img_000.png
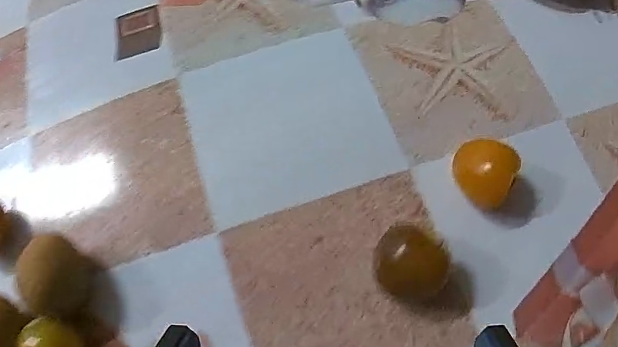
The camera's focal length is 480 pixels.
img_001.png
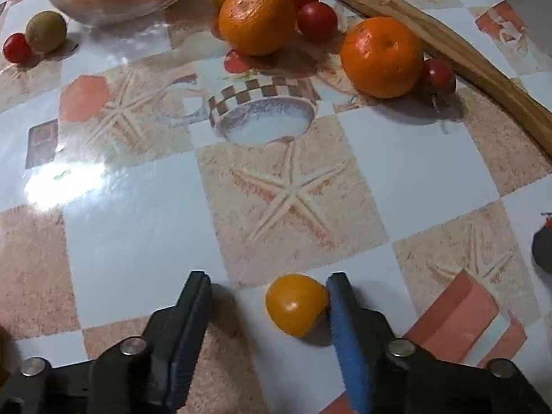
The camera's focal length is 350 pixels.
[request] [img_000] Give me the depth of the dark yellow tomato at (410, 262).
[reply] approximately 128 mm
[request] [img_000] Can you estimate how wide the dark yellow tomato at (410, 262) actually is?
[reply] approximately 23 mm
